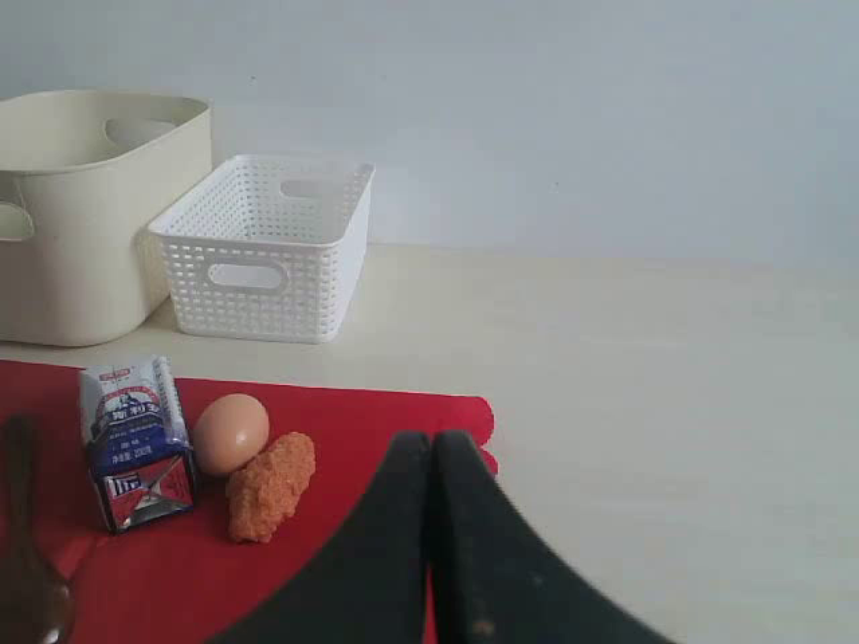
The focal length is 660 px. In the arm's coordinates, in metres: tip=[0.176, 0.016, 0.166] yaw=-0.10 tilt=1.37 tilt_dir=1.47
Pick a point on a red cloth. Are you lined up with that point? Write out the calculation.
Red cloth: at (163, 582)
Spot straight below the gripper: below the image
Error right in the image ≈ -0.121 m
Error up in the image ≈ 0.117 m
Image right, in the arm's axes = (cos(yaw), sin(yaw)) = (cos(-0.10), sin(-0.10)) = (0.995, -0.100)
Image up, in the arm's axes = (-sin(yaw), cos(yaw)) = (0.100, 0.995)
Move = error right × image right + error up × image up = -0.121 × (0.995, -0.100) + 0.117 × (0.100, 0.995) = (-0.109, 0.129) m
New position = tip + move = (0.176, 0.016) + (-0.109, 0.129) = (0.067, 0.145) m
Length of the move = √((-0.109)² + 0.129²) = 0.169 m
Lined up (within 0.02 m)? 0.169 ≥ 0.02, so no
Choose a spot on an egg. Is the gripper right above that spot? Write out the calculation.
Egg: at (231, 430)
Spot straight below the gripper: below the image
Error right in the image ≈ -0.105 m
Error up in the image ≈ 0.194 m
Image right, in the arm's axes = (cos(yaw), sin(yaw)) = (cos(-0.10), sin(-0.10)) = (0.995, -0.100)
Image up, in the arm's axes = (-sin(yaw), cos(yaw)) = (0.100, 0.995)
Move = error right × image right + error up × image up = -0.105 × (0.995, -0.100) + 0.194 × (0.100, 0.995) = (-0.085, 0.204) m
New position = tip + move = (0.176, 0.016) + (-0.085, 0.204) = (0.091, 0.220) m
Length of the move = √((-0.085)² + 0.204²) = 0.221 m
Lined up (within 0.02 m)? 0.221 ≥ 0.02, so no
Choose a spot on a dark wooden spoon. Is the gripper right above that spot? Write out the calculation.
Dark wooden spoon: at (36, 607)
Spot straight below the gripper: below the image
Error right in the image ≈ -0.169 m
Error up in the image ≈ 0.096 m
Image right, in the arm's axes = (cos(yaw), sin(yaw)) = (cos(-0.10), sin(-0.10)) = (0.995, -0.100)
Image up, in the arm's axes = (-sin(yaw), cos(yaw)) = (0.100, 0.995)
Move = error right × image right + error up × image up = -0.169 × (0.995, -0.100) + 0.096 × (0.100, 0.995) = (-0.159, 0.112) m
New position = tip + move = (0.176, 0.016) + (-0.159, 0.112) = (0.017, 0.128) m
Length of the move = √((-0.159)² + 0.112²) = 0.194 m
Lined up (within 0.02 m)? 0.194 ≥ 0.02, so no
